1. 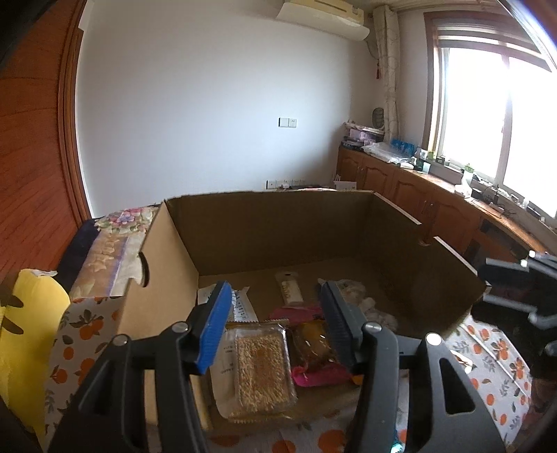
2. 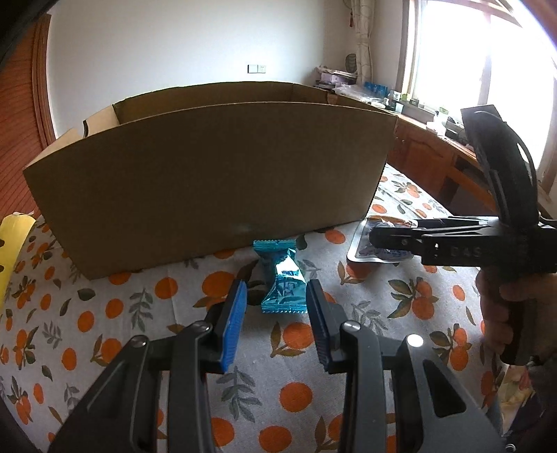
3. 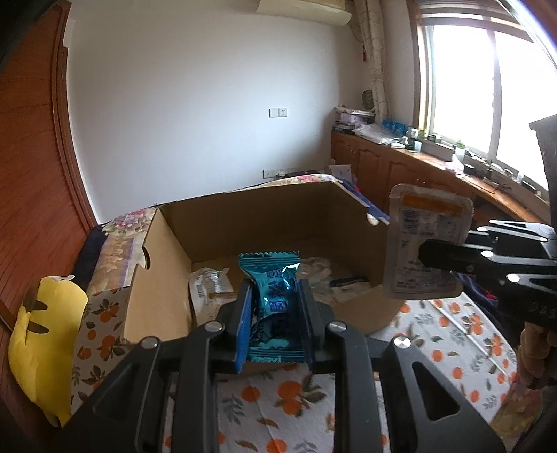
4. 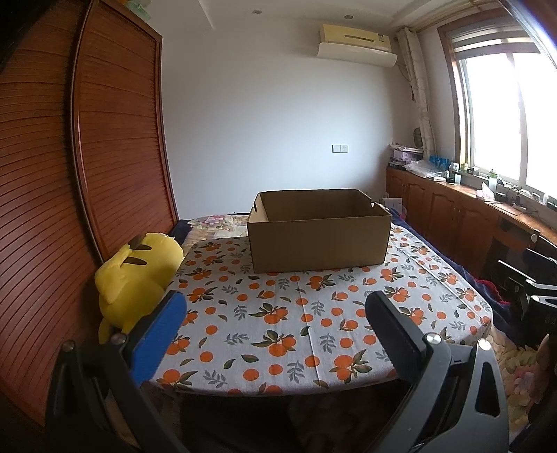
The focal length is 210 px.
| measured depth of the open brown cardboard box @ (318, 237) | 17 in |
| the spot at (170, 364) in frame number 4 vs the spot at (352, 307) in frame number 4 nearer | The spot at (170, 364) in frame number 4 |
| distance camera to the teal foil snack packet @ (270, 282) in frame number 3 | 5 in |
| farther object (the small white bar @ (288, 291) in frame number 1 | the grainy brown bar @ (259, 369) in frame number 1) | The small white bar |
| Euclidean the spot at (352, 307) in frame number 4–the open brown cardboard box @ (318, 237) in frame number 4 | 6 in |
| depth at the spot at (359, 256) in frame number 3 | 12 in |
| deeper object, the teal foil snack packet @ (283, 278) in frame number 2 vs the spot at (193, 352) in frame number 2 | The teal foil snack packet @ (283, 278) in frame number 2 |
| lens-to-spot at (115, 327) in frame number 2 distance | 5 in |
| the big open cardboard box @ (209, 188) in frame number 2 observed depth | 5 in |
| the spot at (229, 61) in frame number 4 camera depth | 65 in |
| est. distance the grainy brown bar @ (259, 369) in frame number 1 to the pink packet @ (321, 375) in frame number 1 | 2 in |
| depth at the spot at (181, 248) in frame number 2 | 6 in |
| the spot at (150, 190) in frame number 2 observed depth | 5 in |
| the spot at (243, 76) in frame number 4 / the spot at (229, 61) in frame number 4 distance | 9 in |
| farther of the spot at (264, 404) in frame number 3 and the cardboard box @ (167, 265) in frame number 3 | The cardboard box @ (167, 265) in frame number 3 |
